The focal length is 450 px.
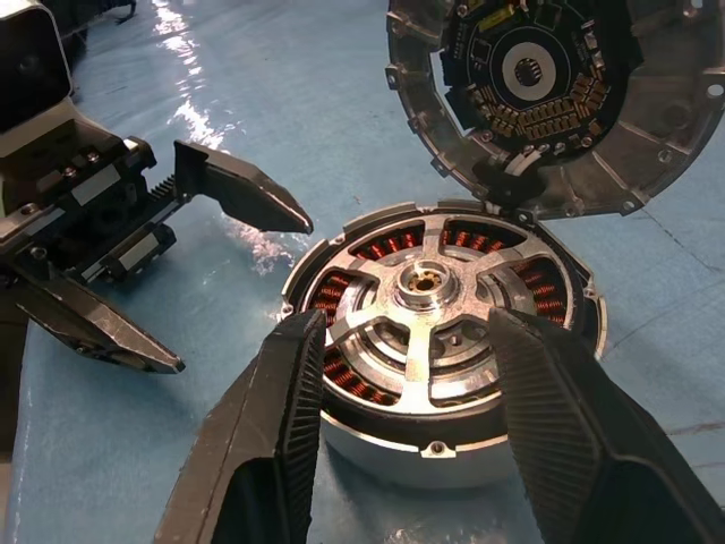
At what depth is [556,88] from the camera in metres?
0.119

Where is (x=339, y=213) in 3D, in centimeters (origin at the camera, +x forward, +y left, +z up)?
(21.8, 0.8, 2.9)

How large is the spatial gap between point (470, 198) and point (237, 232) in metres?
0.115

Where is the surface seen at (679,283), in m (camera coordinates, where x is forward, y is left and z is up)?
(0.160, -0.117, -0.004)

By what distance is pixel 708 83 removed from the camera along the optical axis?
0.307 feet

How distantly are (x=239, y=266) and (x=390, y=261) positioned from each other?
8.4 cm

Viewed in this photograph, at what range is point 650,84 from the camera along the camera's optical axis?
102 millimetres

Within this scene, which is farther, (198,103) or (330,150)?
(198,103)

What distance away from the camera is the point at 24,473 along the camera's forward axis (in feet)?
0.506

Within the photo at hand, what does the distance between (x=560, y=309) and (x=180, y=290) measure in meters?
0.157

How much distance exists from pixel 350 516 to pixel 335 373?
0.041 meters

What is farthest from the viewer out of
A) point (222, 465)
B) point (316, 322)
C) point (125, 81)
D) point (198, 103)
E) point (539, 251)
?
point (125, 81)

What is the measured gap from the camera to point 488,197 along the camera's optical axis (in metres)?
0.149

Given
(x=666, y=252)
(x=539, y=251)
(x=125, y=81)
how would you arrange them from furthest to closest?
1. (x=125, y=81)
2. (x=666, y=252)
3. (x=539, y=251)

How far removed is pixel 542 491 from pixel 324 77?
321 millimetres

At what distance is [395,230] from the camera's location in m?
0.160

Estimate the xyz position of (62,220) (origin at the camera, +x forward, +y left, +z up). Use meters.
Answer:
(0.161, 0.107, 0.019)

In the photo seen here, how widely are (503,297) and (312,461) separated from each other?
0.262 feet

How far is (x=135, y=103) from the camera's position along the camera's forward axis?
362 millimetres

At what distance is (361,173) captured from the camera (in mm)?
237

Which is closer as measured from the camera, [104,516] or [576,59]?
[576,59]

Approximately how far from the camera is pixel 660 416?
13.1 centimetres

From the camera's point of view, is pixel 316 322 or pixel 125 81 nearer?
pixel 316 322
